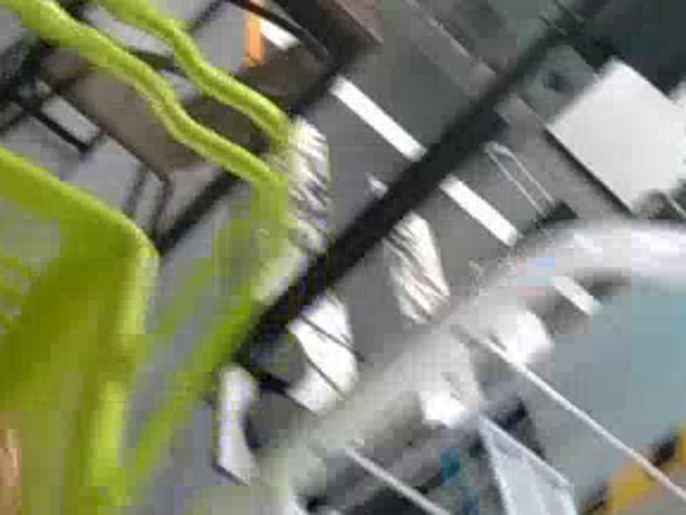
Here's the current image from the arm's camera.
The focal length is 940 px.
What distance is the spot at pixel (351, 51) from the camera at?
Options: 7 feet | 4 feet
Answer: 4 feet
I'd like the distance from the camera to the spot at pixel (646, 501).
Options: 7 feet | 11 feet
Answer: 7 feet
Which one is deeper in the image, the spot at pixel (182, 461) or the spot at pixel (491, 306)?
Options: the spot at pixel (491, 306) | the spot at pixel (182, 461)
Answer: the spot at pixel (182, 461)
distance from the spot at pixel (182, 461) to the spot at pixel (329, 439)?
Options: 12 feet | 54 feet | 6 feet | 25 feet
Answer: 6 feet
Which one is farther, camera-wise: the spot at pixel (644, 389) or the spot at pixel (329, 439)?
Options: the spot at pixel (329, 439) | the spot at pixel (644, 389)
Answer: the spot at pixel (644, 389)
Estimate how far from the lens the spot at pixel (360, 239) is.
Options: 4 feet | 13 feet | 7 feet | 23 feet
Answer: 7 feet
